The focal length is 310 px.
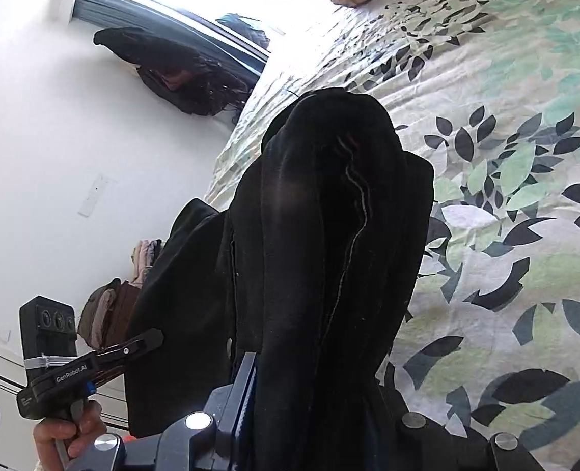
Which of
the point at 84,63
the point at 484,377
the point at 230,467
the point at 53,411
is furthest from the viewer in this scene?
the point at 84,63

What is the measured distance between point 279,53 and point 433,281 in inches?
59.09

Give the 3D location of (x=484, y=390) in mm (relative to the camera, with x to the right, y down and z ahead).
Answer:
(114, 87, 141)

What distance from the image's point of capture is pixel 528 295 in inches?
5.89

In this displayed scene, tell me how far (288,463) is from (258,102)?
1.177 metres

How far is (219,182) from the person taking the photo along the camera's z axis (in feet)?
3.090

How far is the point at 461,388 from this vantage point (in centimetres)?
15.3

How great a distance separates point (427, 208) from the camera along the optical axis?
0.109 m

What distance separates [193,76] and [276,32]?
140.9 cm

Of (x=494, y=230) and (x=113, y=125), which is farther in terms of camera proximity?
(x=113, y=125)

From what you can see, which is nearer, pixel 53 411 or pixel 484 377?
pixel 484 377

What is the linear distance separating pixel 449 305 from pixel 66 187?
7.785ft

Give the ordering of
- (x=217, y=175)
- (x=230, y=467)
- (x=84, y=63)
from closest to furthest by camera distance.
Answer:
(x=230, y=467), (x=217, y=175), (x=84, y=63)

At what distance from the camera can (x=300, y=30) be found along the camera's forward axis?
129.1 cm

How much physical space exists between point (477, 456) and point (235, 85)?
2778 mm

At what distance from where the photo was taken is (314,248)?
8.9cm

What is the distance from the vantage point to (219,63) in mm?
2388

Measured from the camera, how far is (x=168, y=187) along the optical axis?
2.299 metres

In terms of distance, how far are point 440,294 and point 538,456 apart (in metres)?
0.134

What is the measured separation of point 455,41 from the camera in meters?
0.358

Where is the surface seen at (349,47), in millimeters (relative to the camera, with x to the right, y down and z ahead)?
(137, -468, 662)

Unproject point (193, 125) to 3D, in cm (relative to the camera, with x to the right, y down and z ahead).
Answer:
(-84.4, -98.6, 255.2)

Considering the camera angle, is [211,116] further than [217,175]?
Yes
